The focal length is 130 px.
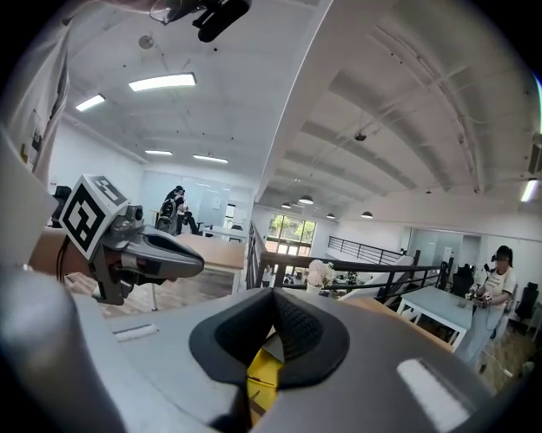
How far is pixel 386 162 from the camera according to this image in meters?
3.233

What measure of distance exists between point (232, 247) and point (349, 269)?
1.416 metres

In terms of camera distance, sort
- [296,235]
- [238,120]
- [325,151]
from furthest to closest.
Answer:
[296,235]
[325,151]
[238,120]

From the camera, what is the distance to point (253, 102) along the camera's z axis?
95.44 inches

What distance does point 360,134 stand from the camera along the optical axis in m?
1.733

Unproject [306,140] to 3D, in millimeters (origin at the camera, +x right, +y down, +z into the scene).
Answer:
(1018, -2246, 3486)

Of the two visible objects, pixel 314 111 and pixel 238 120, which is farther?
pixel 238 120

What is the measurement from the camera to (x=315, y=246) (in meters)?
7.713

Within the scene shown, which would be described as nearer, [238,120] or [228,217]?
[238,120]

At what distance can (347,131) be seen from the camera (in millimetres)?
2675

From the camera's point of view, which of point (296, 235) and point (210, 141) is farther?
point (296, 235)

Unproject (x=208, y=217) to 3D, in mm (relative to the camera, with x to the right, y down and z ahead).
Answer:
(-2552, 27, 5132)

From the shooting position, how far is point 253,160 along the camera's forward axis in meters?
5.343

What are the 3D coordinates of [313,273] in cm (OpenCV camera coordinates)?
(14.4, 19.6, 41.6)

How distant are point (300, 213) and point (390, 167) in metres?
4.788

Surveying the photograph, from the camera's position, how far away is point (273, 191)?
22.555ft

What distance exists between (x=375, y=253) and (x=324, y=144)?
5.461m

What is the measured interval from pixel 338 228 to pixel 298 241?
2913 millimetres

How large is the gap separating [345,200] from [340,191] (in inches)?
46.43

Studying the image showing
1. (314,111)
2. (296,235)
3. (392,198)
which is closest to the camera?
(314,111)

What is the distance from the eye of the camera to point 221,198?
17.130ft

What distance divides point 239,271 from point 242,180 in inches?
186.93

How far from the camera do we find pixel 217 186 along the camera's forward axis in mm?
5163
